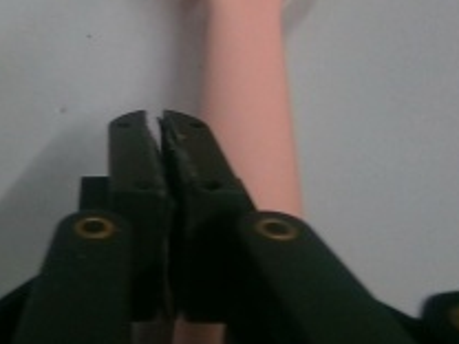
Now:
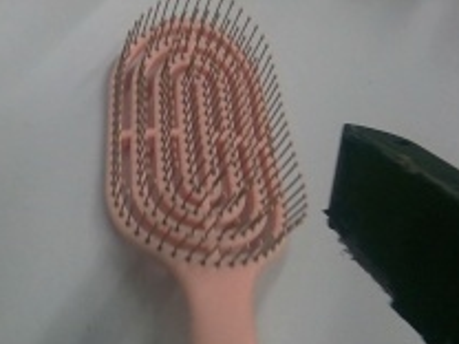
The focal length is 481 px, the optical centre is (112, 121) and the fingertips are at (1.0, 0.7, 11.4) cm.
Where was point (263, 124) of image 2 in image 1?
out of view
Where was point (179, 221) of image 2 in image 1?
out of view
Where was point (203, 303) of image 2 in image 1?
[226, 0]
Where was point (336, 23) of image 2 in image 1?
out of view
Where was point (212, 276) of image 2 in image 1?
out of view
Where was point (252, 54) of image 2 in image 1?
out of view
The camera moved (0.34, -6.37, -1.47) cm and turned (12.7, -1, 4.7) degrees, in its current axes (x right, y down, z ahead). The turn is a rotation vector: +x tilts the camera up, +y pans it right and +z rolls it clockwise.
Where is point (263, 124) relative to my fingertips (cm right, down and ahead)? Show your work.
In image 1: out of view, so can't triangulate
Estimated depth ≈ 20.8 cm
Right of the camera = (x − centre x) × depth ÷ focal length = (263 − 112) × 20.8 ÷ 481 = 6.5 cm
Down from the camera = (y − centre y) × depth ÷ focal length = (124 − 121) × 20.8 ÷ 481 = 0.1 cm
From the fingertips = (right, down, depth) − fingertips = (6.5, 0.1, 20.8) − (1.0, 0.7, 11.4) = (5.5, -0.6, 9.4) cm
Between the fingers? no
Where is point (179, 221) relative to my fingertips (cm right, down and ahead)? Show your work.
In image 1: out of view, so can't triangulate
Estimated depth ≈ 16.9 cm
Right of the camera = (x − centre x) × depth ÷ focal length = (179 − 112) × 16.9 ÷ 481 = 2.4 cm
Down from the camera = (y − centre y) × depth ÷ focal length = (221 − 121) × 16.9 ÷ 481 = 3.5 cm
From the fingertips = (right, down, depth) − fingertips = (2.4, 3.5, 16.9) − (1.0, 0.7, 11.4) = (1.4, 2.8, 5.5) cm
Between the fingers? no
